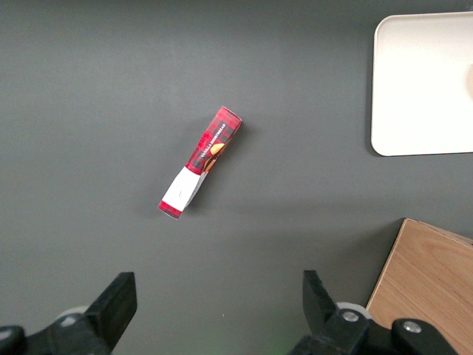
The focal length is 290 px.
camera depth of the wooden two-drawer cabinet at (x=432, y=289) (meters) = 0.478
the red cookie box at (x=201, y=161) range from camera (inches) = 19.4
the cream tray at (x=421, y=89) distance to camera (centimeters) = 56.6
